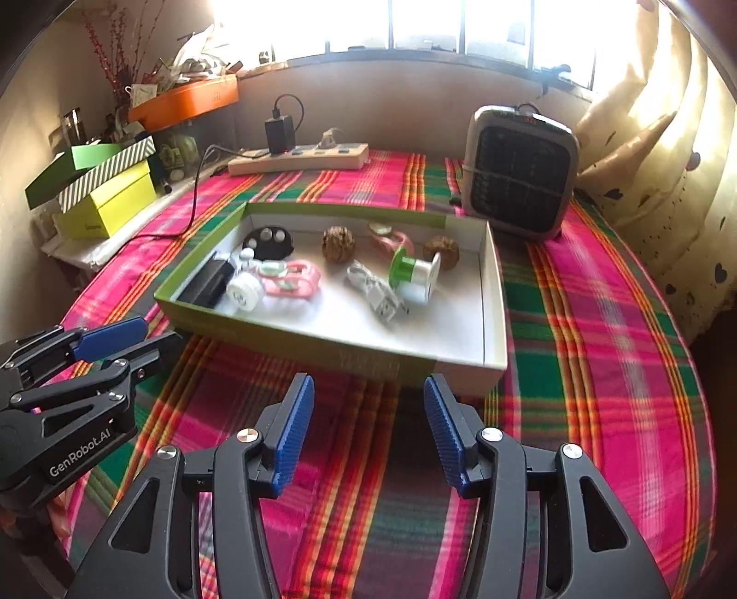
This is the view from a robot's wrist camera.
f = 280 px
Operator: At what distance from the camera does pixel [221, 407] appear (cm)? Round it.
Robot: 15cm, roughly.
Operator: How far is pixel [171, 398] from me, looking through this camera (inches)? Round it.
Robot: It's 6in away.
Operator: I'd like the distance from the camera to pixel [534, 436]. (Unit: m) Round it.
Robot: Its depth is about 0.13m.
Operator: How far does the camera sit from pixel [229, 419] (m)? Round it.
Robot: Estimated at 0.15m.
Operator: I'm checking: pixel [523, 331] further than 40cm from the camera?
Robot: Nope.
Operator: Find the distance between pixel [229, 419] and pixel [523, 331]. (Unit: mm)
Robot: About 208mm apart.
